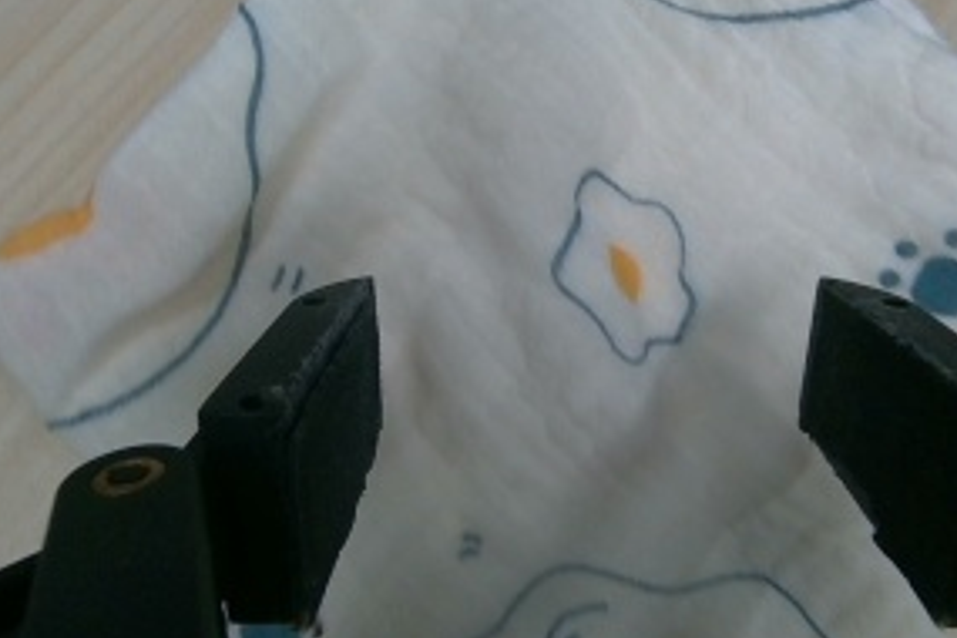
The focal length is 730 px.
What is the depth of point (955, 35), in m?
0.14
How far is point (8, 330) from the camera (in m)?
0.13
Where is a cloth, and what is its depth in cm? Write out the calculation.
Location: (569, 102)
Endpoints: (223, 36), (932, 628)
Size in the image = sqrt((932 - 223)^2 + (628 - 36)^2) = 924 px
Actual size ≈ 15.8 cm
Depth = focal length * actual size / size in the image = 730 * 15.8 / 924 = 12.5 cm
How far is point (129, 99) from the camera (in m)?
0.14
